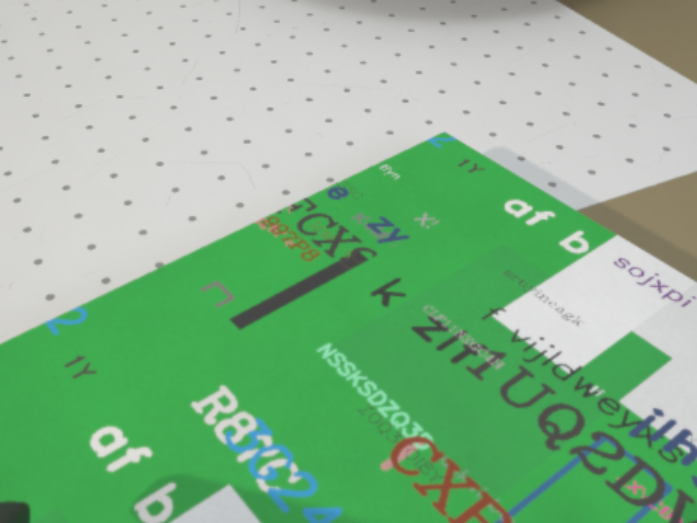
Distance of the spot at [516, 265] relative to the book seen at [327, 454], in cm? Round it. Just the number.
7
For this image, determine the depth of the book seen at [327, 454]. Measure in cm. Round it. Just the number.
13
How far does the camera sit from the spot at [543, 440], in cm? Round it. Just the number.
14
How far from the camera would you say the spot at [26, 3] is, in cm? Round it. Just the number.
29
